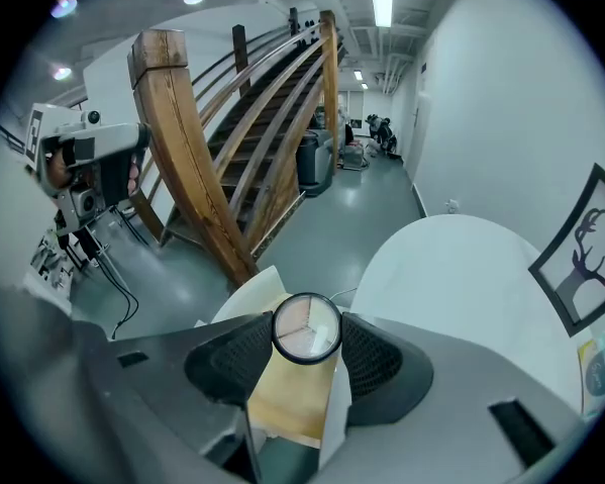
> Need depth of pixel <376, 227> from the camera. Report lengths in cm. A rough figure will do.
approximately 134 centimetres
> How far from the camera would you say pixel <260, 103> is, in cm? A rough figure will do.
approximately 65 centimetres
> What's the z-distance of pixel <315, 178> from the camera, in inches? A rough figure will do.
approximately 64 inches
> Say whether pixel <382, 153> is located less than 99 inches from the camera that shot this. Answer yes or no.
no
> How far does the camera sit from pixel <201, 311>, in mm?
approximately 888 millimetres
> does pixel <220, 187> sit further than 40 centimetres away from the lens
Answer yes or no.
yes
